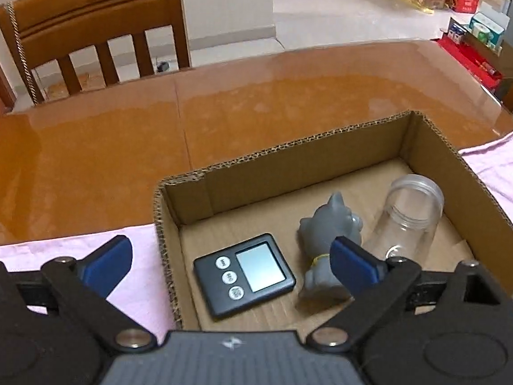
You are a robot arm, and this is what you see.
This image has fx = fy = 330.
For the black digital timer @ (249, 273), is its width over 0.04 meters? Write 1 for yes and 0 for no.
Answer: 1
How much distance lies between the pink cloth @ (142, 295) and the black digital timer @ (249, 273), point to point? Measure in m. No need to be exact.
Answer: 0.09
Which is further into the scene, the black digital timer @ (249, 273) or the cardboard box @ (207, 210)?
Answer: cardboard box
